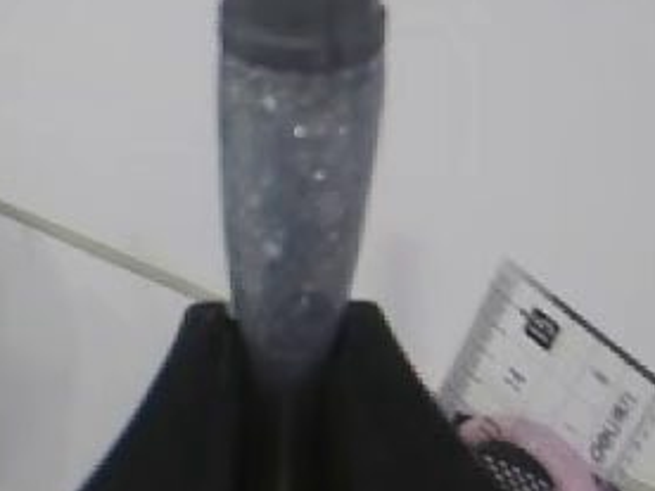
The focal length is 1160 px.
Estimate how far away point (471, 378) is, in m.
0.19
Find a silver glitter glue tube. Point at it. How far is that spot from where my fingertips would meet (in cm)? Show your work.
Where the fingertips would meet: at (276, 337), depth ~ 12.1 cm
Silver glitter glue tube: at (300, 20), depth ~ 9.2 cm
Forward = object depth - fingertip depth = 9.2 - 12.1 = -2.9 cm
Right of the fingertips ~ 0.2 cm
Down from the fingertips ~ -3.1 cm
Distance = sqrt(forward**2 + right**2 + down**2) = sqrt((-2.9)**2 + 0.2**2 + (-3.1)**2) = 4.2 cm
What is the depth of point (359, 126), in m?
0.10
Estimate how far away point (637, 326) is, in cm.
35.0
